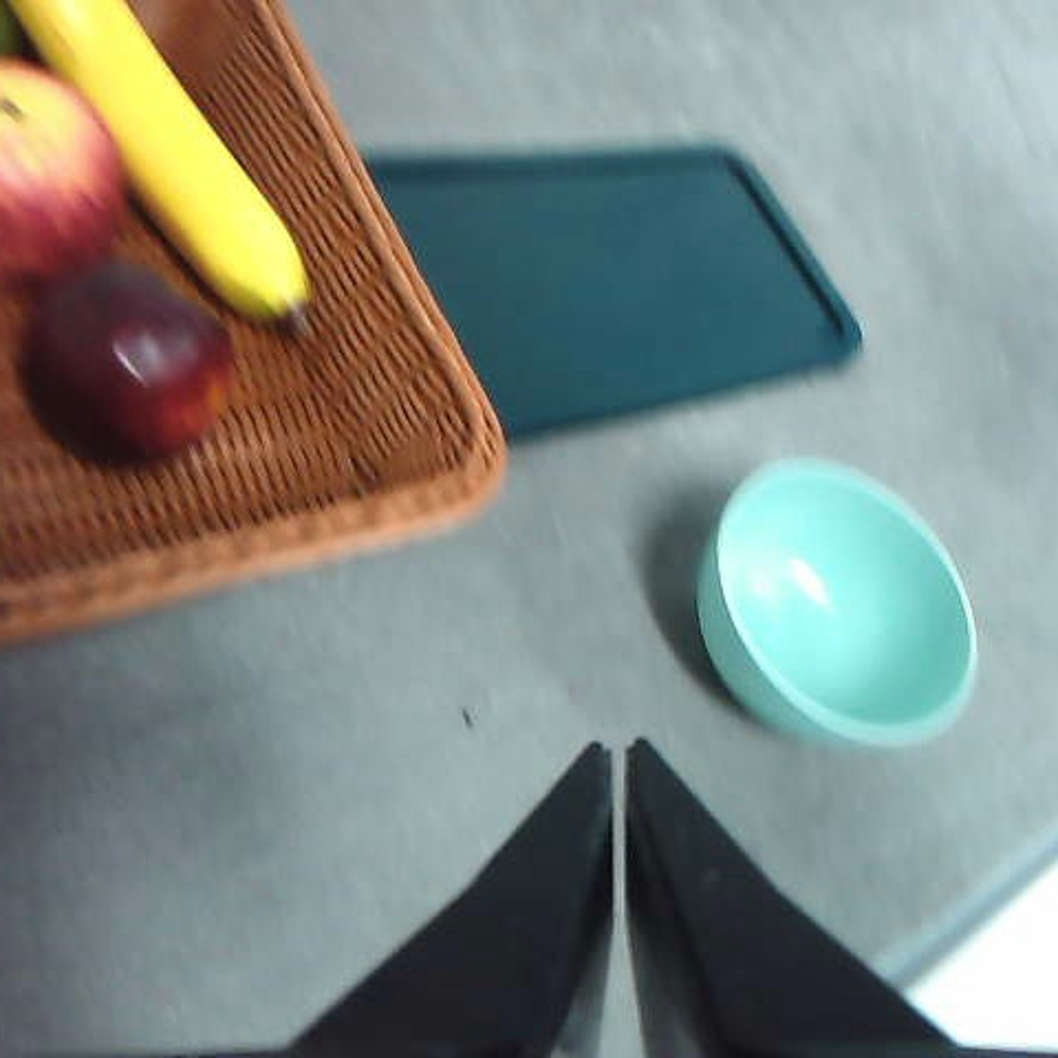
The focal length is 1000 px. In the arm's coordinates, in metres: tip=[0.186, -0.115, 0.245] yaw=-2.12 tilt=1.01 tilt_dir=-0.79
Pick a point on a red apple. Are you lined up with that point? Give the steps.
Red apple: at (3, 170)
Where the gripper would land if lowered vertically: (347, 1044)
Gap right in the picture ≈ -0.152 m
Gap up in the picture ≈ 0.221 m
Picture right, in the arm's axes = (cos(yaw), sin(yaw)) = (cos(-2.12), sin(-2.12)) = (-0.522, -0.853)
Picture up, in the arm's axes = (-sin(yaw), cos(yaw)) = (0.853, -0.522)
Move = gap right × picture right + gap up × picture up = -0.152 × (-0.522, -0.853) + 0.221 × (0.853, -0.522) = (0.268, 0.014) m
New position = tip + move = (0.186, -0.115) + (0.268, 0.014) = (0.454, -0.101) m
Distance to move = √(0.268² + 0.014²) = 0.268 m
Lined up (within 0.02 m)? 0.268 ≥ 0.02, so no
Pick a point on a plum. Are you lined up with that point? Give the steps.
Plum: at (128, 355)
Where the gripper would land if lowered vertically: (347, 1044)
Gap right in the picture ≈ -0.103 m
Gap up in the picture ≈ 0.170 m
Picture right, in the arm's axes = (cos(yaw), sin(yaw)) = (cos(-2.12), sin(-2.12)) = (-0.522, -0.853)
Picture up, in the arm's axes = (-sin(yaw), cos(yaw)) = (0.853, -0.522)
Move = gap right × picture right + gap up × picture up = -0.103 × (-0.522, -0.853) + 0.170 × (0.853, -0.522) = (0.199, -0.001) m
New position = tip + move = (0.186, -0.115) + (0.199, -0.001) = (0.385, -0.116) m
Distance to move = √(0.199² + (-0.001)²) = 0.199 m
Lined up (within 0.02 m)? 0.199 ≥ 0.02, so no
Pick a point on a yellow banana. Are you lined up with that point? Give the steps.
Yellow banana: at (166, 150)
Where the gripper would land if lowered vertically: (347, 1044)
Gap right in the picture ≈ -0.118 m
Gap up in the picture ≈ 0.276 m
Picture right, in the arm's axes = (cos(yaw), sin(yaw)) = (cos(-2.12), sin(-2.12)) = (-0.522, -0.853)
Picture up, in the arm's axes = (-sin(yaw), cos(yaw)) = (0.853, -0.522)
Move = gap right × picture right + gap up × picture up = -0.118 × (-0.522, -0.853) + 0.276 × (0.853, -0.522) = (0.297, -0.043) m
New position = tip + move = (0.186, -0.115) + (0.297, -0.043) = (0.483, -0.158) m
Distance to move = √(0.297² + (-0.043)²) = 0.300 m
Lined up (within 0.02 m)? 0.300 ≥ 0.02, so no
